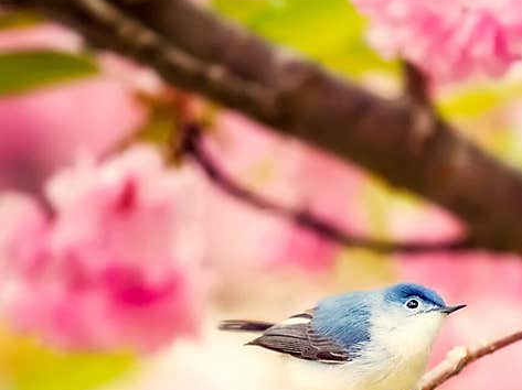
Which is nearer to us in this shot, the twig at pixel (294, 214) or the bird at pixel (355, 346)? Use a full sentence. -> When the twig at pixel (294, 214) and the bird at pixel (355, 346) are compared by distance to the camera, the closer is the bird.
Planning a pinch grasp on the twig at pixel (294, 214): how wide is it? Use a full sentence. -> Edge to edge, the twig at pixel (294, 214) spans 0.3 inches.
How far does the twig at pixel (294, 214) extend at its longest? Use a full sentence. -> A ruler laid along the twig at pixel (294, 214) would read about 5.7 inches.
